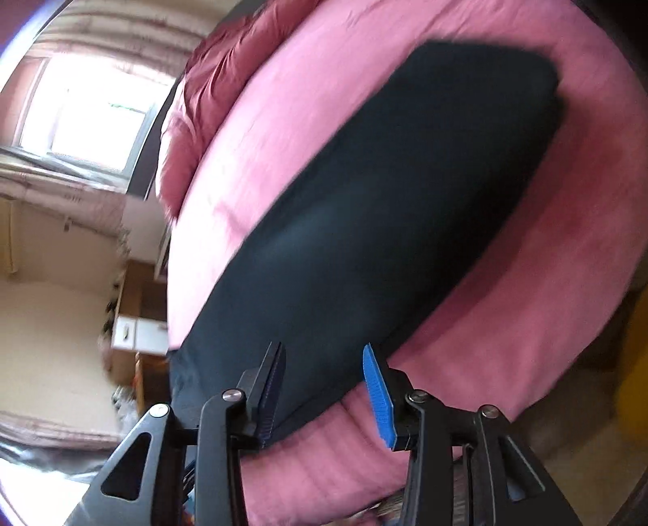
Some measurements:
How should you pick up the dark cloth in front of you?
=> Pinch the near end gently, without catching the bedding.
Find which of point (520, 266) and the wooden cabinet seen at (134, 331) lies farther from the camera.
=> wooden cabinet seen at (134, 331)
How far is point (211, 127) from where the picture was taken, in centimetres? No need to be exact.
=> 87
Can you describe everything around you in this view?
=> You are in a bedroom, with your two-fingered gripper over a bed covered in pink bedding, where a dark folded cloth is lying. In the background there are a bright window with curtains, pale walls and wooden furniture with a white front. The view is tilted, so the room appears turned on its side.
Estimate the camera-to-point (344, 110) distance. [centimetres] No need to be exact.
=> 24
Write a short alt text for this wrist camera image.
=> A robot's gripper reaches toward a long piece of folded black fabric on a pink bed.
